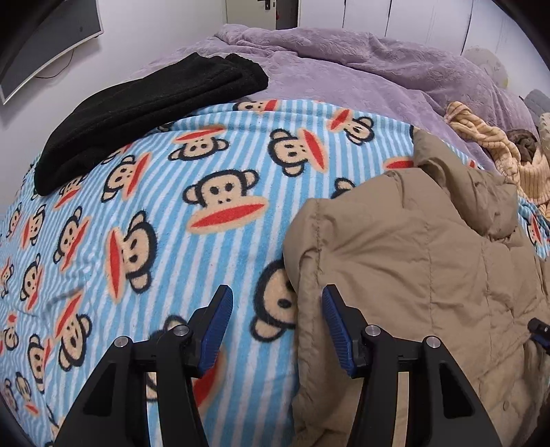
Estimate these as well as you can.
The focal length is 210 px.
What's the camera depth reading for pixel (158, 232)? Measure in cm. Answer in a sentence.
The estimated depth of pixel (158, 232) from the camera is 17.3cm.
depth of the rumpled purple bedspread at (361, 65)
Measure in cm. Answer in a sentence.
Looking through the camera, the rumpled purple bedspread at (361, 65) is about 49.8cm away.
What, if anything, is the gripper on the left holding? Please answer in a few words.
Nothing; its jaws are open.
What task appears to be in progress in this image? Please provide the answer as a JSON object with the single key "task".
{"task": "folding or arranging a garment on a bed"}
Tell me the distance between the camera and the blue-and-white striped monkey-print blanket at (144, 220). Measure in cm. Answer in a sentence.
Seen from the camera, the blue-and-white striped monkey-print blanket at (144, 220) lies at a depth of 17.9cm.
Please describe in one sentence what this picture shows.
A brown garment lies on a blue-and-white striped, monkey-print cover on a bed, with black gripper fingers in the foreground, a folded black cloth at the upper left and a rumpled purple cover behind.
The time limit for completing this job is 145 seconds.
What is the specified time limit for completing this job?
The specified time limit is 145 seconds.
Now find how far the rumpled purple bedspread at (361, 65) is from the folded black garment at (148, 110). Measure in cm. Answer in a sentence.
distance from the folded black garment at (148, 110) to the rumpled purple bedspread at (361, 65) is roughly 66.1cm
